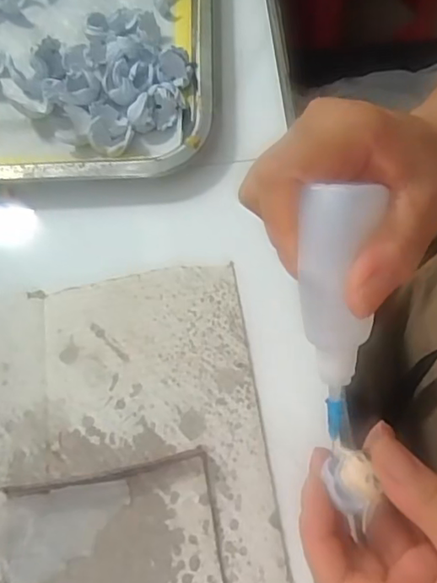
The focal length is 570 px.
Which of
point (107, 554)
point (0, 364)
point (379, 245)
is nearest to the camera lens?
point (379, 245)

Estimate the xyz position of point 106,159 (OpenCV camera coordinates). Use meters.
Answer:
(-0.069, -0.085, 0.360)

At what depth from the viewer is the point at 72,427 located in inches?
12.19

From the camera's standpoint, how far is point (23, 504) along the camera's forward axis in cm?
29.3

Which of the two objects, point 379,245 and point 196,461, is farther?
point 196,461

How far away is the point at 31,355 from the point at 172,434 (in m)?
0.091

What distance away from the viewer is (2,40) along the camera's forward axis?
1.335 ft

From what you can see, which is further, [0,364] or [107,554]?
[0,364]

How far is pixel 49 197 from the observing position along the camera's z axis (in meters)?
0.355

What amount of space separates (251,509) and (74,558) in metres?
0.087

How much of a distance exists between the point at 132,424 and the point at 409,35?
49.19 inches

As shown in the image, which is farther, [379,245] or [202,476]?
[202,476]

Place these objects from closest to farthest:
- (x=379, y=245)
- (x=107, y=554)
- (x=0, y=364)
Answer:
1. (x=379, y=245)
2. (x=107, y=554)
3. (x=0, y=364)

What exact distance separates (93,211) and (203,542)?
0.200 metres

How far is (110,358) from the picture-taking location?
0.320m

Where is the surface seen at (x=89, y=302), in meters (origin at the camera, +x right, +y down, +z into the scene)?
(-0.073, 0.005, 0.333)

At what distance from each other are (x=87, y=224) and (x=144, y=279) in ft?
0.192

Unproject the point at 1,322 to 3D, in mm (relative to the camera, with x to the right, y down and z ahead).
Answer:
(-121, 16, 332)

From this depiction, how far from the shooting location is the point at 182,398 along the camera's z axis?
30.9 centimetres

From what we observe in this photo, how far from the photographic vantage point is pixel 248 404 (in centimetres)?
30.4

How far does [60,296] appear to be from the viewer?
337mm

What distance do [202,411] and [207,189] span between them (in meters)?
0.136

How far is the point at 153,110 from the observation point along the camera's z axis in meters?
0.373
